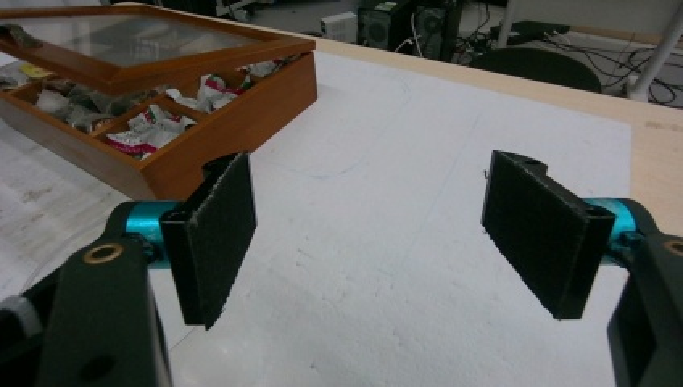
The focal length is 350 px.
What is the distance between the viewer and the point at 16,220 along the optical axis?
0.266m

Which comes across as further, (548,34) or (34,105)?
(548,34)

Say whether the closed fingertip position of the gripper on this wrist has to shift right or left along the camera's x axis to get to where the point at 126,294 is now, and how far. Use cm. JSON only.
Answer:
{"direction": "left", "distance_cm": 4.5}

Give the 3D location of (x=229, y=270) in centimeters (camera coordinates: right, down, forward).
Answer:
(-2.9, 2.0, 9.0)

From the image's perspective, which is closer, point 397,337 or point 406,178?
point 397,337

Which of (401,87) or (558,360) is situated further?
(401,87)

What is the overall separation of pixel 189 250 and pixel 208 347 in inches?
5.74

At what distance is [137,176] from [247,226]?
6.63 inches

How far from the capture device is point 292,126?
33.7cm

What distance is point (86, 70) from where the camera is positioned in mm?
223

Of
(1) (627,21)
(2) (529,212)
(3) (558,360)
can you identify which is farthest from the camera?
(1) (627,21)

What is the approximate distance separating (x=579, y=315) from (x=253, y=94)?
0.869 ft

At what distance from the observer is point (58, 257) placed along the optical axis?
0.240 metres

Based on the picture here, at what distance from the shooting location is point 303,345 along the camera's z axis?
190 millimetres

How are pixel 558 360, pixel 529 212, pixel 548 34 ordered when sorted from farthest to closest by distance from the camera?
pixel 548 34 → pixel 558 360 → pixel 529 212

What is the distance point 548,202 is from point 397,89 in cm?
31.8

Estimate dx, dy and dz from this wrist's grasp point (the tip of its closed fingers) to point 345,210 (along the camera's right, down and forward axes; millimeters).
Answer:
(-6, 6, 146)

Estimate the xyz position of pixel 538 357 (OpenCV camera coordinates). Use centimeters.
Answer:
(10.2, 8.5, 18.0)

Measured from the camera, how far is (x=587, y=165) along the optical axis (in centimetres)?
28.2

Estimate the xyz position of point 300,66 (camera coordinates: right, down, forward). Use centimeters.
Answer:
(-3.8, -11.7, 32.6)

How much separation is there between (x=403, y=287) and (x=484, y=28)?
2.348 metres

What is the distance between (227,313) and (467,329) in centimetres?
13.7

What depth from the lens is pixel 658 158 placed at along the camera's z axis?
293 millimetres

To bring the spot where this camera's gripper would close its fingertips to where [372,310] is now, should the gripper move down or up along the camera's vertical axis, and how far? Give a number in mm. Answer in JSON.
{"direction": "down", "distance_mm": 62}

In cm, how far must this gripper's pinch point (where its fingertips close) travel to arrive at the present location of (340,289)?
11.4

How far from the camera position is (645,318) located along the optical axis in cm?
6.5

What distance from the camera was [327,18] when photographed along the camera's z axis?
6.476ft
